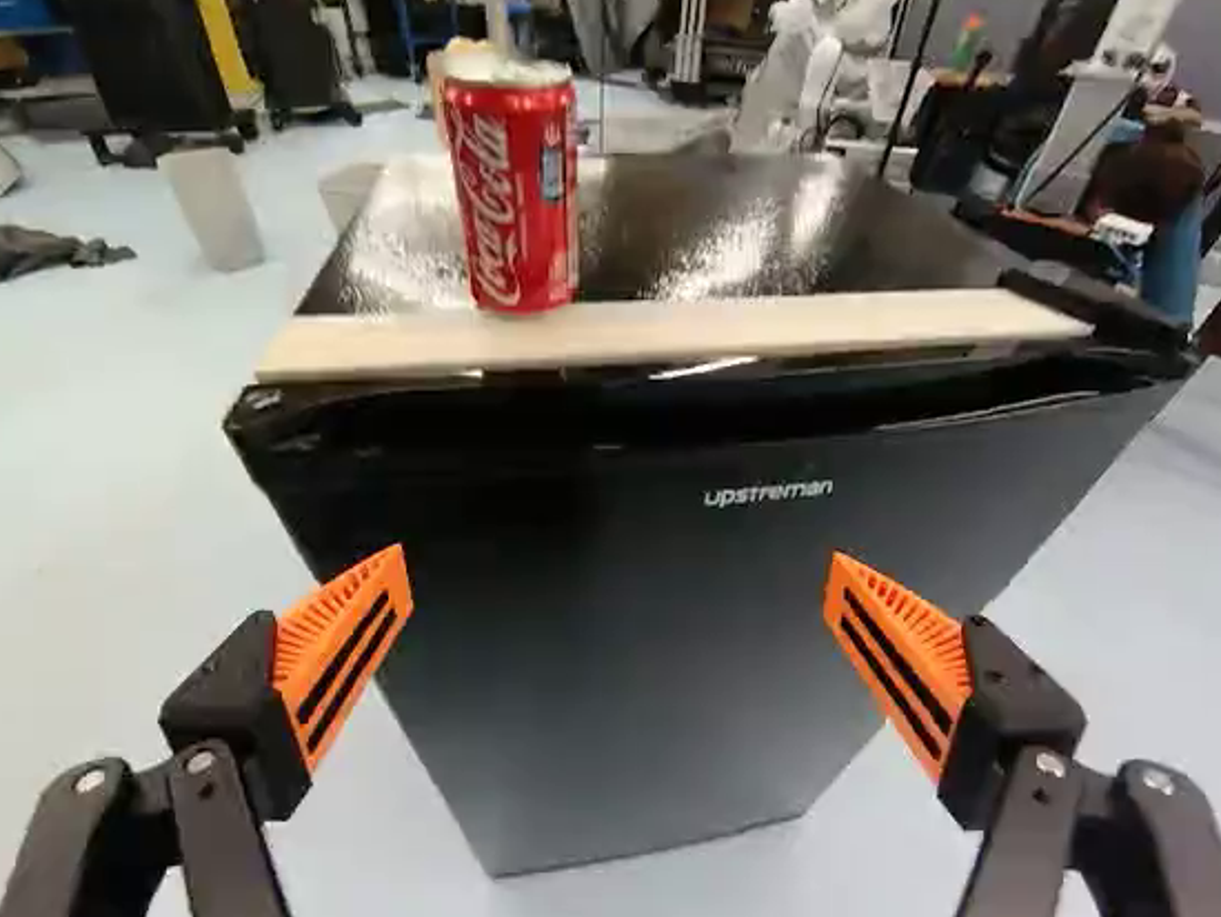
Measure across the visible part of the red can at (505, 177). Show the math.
True size ≈ 5.5 cm
Endpoints: (453, 178), (575, 176)
Apparent size = √((575 - 453)² + (178 - 176)²) = 122 px
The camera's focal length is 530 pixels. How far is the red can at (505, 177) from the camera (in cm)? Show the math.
Distance = focal length × true size / apparent size = 530 × 5.5 / 122 = 23.9 cm
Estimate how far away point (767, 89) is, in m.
2.69
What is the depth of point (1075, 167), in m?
1.26
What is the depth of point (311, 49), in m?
3.81
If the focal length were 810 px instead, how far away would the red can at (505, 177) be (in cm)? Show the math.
Distance = focal length × true size / apparent size = 810 × 5.5 / 122 = 36.5 cm
